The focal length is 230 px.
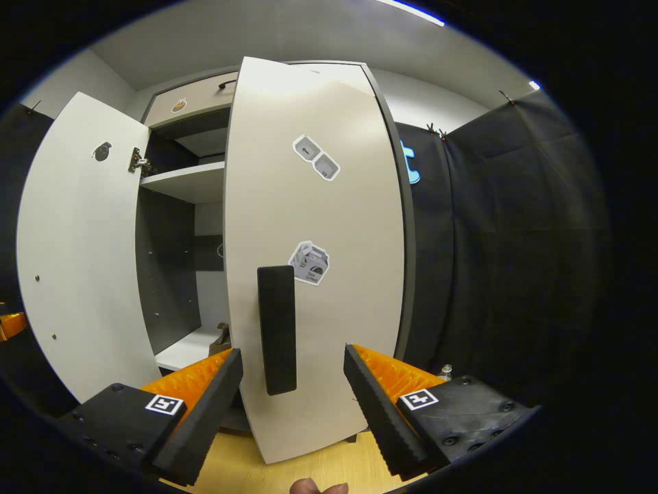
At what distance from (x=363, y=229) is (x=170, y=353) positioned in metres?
0.51

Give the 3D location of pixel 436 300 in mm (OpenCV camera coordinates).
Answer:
(526, 278, 929)

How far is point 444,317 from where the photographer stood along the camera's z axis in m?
0.93

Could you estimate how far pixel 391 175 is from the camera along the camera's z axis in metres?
0.31

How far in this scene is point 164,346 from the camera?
1.171 ft

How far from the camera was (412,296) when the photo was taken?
31.6cm

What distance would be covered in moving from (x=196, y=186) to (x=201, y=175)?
80mm

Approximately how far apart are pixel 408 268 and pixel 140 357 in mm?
529

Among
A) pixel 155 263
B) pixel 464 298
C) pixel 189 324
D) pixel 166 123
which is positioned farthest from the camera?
pixel 464 298

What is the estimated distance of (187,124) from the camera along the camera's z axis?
32.4 centimetres

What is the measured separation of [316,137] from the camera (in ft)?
0.83

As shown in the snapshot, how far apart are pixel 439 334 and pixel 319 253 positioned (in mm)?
1012

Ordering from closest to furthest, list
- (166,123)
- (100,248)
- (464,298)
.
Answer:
1. (100,248)
2. (166,123)
3. (464,298)

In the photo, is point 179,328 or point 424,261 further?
point 424,261

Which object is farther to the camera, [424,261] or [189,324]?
[424,261]

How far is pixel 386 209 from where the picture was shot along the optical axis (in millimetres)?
304

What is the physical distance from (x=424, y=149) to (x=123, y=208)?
49.00 inches

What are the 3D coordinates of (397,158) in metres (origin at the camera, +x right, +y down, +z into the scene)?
(0.116, -0.158, 0.316)

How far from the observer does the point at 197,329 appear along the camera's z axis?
533 mm

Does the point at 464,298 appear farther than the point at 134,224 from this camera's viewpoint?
Yes

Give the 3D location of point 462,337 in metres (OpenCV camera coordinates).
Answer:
(0.658, 0.464, 0.814)

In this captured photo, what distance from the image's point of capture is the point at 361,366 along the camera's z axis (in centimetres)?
10.9

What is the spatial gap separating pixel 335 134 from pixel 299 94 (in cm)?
8.8
